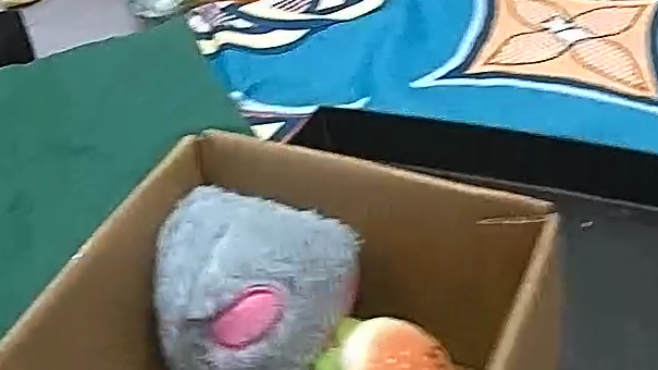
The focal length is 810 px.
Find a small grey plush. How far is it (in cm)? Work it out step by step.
Location: (251, 287)
Endpoints: (154, 275), (338, 320)
Apparent size = sqrt((338 - 154)**2 + (320 - 275)**2) = 189 px
Real size ~ 6.6 cm
Depth = focal length * real size / apparent size = 810 * 6.6 / 189 = 28.3 cm
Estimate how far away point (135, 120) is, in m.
0.542
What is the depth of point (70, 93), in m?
0.583
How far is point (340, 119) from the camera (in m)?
0.456
